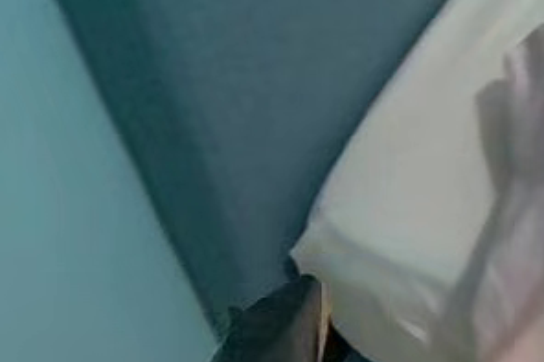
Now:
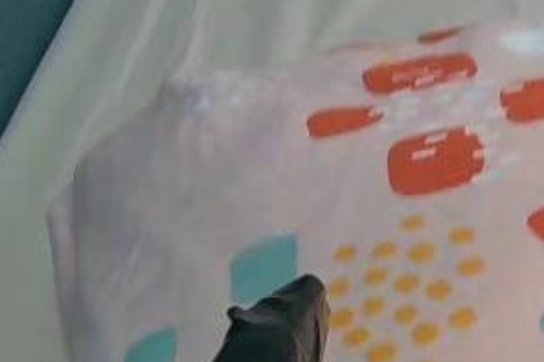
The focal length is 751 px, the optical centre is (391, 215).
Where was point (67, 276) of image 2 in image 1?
[521, 91]
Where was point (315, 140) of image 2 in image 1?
out of view
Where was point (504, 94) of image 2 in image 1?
out of view
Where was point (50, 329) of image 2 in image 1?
[471, 139]
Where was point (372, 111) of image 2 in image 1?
out of view
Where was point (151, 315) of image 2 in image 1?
out of view
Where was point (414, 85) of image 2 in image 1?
out of view
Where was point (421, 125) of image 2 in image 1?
out of view
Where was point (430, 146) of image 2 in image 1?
out of view
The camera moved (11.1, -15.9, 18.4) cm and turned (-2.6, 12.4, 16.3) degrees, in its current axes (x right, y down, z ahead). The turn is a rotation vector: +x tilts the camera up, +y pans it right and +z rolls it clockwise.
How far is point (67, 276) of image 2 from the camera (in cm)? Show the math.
Match in image 1: (521, 91)
Lens distortion: small
Corrected for the turn = (521, 91) rotated by (2.6, -12.4, -16.3) degrees = (315, 49)
Parallax in x = 315 − 67 = 248 px
Pixels from centre = 315 − 391 = -76 px
Depth = (focal length × move right − pixels from centre × move ahead) / parallax = (751 × 11.1 − (-76) × 18.4) / 248 = (8336.1 − (-1398.4)) / 248 = 9734.5 / 248 = 39.3 cm
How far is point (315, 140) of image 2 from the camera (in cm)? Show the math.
Match in image 1: out of view, so can't triangulate
Estimated depth ≈ 28.8 cm
